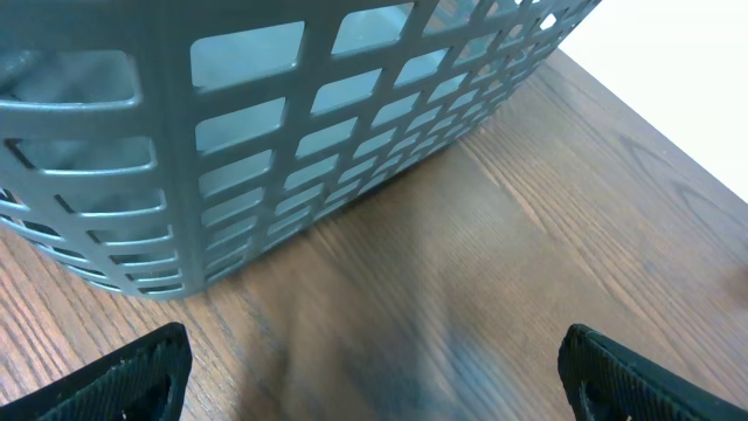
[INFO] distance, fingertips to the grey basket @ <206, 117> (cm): 6.7
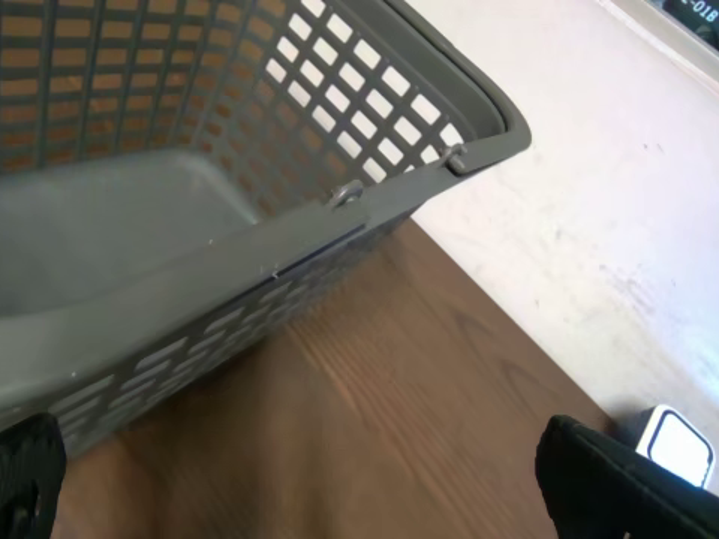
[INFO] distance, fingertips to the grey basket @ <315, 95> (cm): 39.0
